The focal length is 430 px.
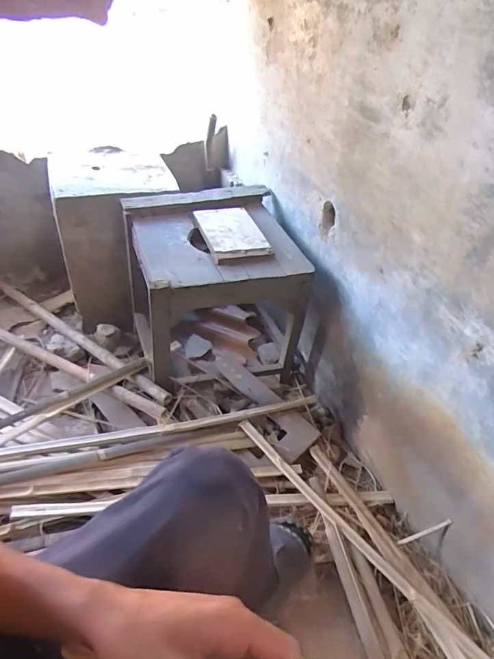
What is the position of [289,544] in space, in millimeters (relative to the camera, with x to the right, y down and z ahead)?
(87, 435, 878)

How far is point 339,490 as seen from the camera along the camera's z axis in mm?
1057

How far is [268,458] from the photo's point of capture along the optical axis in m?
1.106

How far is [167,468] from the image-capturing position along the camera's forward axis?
1.547ft

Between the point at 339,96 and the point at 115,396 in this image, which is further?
the point at 115,396

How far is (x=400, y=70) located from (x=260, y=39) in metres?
0.641

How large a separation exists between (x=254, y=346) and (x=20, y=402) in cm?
73.3

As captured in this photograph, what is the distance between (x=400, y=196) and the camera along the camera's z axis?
0.857 metres

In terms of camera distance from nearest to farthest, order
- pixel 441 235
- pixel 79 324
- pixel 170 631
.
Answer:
pixel 170 631
pixel 441 235
pixel 79 324

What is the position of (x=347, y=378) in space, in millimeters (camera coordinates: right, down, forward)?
(267, 130, 1153)

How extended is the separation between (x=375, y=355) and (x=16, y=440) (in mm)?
893

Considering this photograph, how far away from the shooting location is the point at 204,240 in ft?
3.778

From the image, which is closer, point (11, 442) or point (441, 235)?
point (441, 235)

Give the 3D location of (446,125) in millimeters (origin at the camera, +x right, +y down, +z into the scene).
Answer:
(339, -347, 735)

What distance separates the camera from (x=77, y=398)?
1151 millimetres

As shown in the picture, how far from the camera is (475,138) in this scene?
0.677m

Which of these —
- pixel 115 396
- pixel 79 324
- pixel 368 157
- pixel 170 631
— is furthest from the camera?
pixel 79 324

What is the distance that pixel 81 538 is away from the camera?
47.3 centimetres

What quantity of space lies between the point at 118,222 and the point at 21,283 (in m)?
0.813

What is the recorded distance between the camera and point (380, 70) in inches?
33.27

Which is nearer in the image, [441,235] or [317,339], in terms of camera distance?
[441,235]

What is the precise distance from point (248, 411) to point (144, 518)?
733mm

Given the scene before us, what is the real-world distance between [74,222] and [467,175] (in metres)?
1.043
